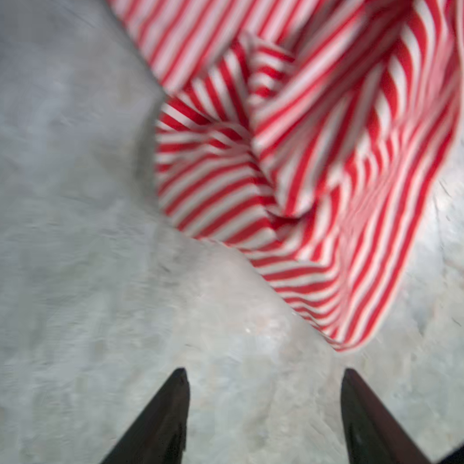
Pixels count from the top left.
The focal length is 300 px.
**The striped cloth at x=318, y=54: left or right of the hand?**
Right

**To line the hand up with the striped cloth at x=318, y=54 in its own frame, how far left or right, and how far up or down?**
Right: 0.031 meters / up: 0.088 meters

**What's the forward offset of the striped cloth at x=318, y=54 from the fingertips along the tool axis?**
Approximately 0.115 meters

